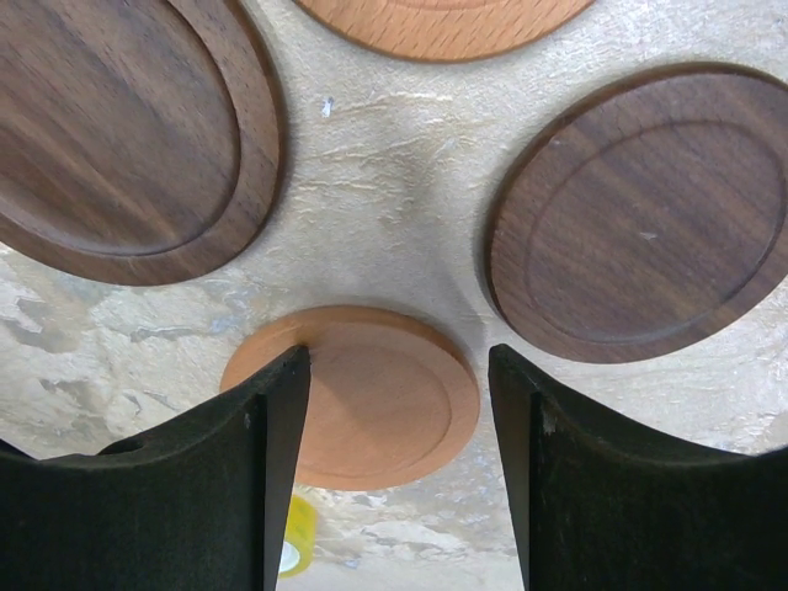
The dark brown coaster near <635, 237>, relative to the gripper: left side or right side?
right
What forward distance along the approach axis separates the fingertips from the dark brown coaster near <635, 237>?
14 millimetres
